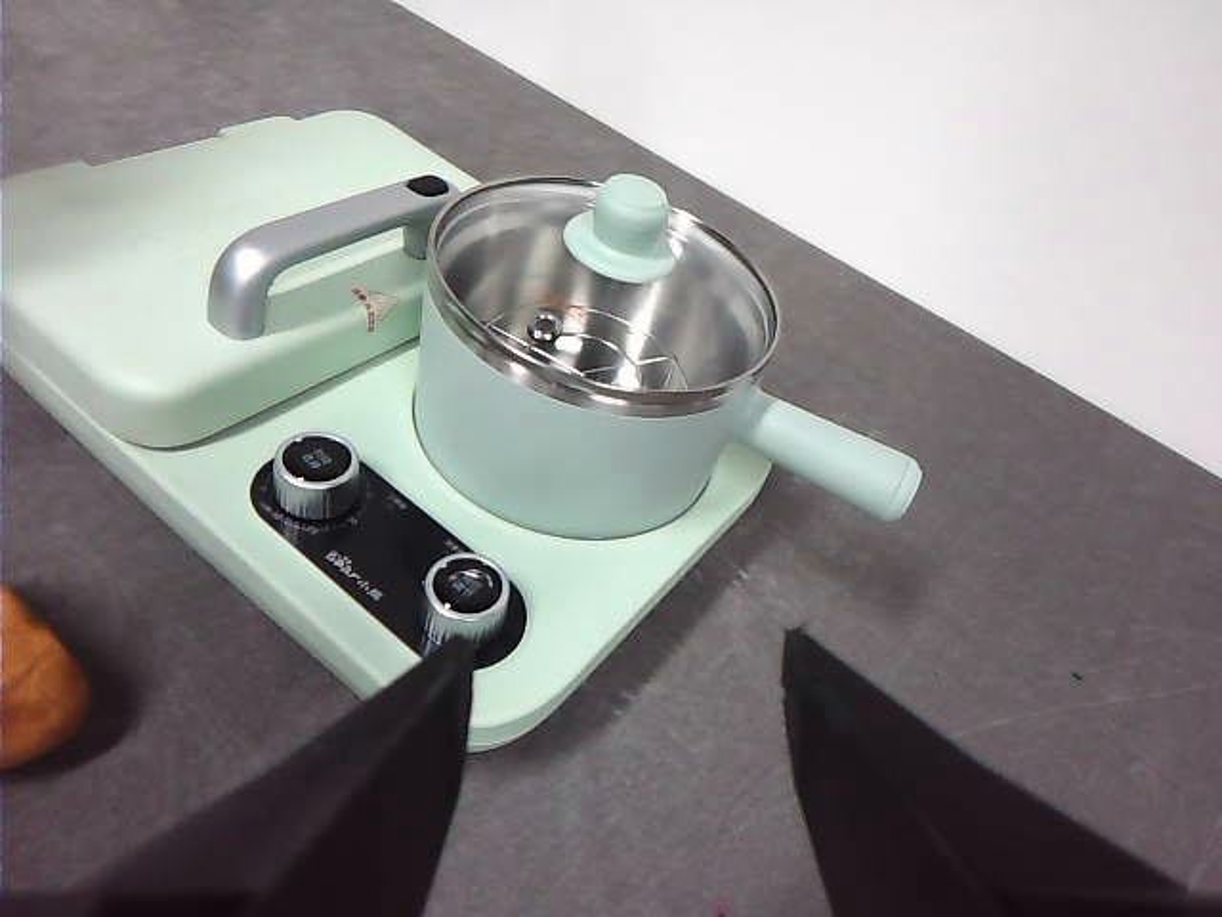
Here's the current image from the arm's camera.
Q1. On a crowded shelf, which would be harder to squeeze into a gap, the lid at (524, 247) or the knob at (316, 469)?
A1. the lid

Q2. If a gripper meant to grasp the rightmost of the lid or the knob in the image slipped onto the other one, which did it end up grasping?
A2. the knob

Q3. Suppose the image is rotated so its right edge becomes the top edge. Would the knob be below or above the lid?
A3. below

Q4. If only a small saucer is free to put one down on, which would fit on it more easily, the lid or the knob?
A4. the knob

